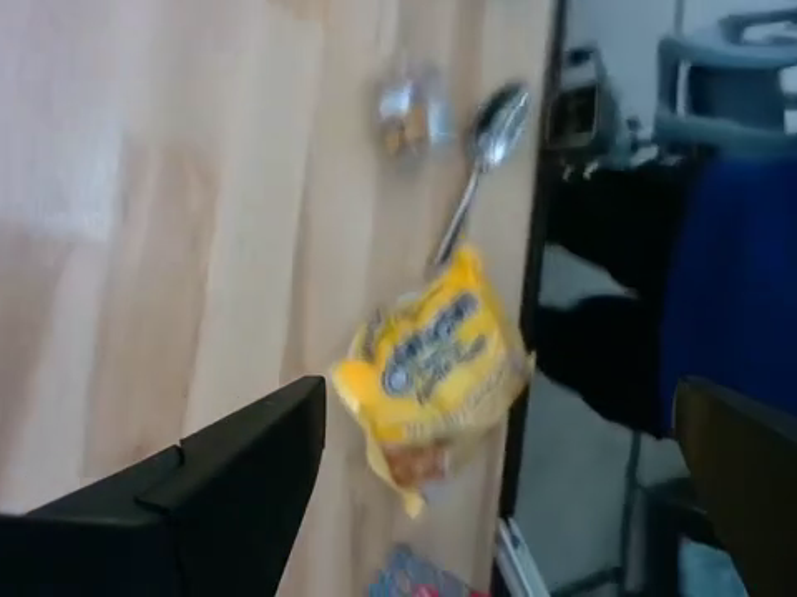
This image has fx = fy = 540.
The packet @ (430, 375) stays where it is. Does the spoon @ (497, 126) need to move up or down in the image to get there?

down

Fingers open to 7 cm. Is the packet @ (430, 375) narrow enough for them? (Y/N)

N

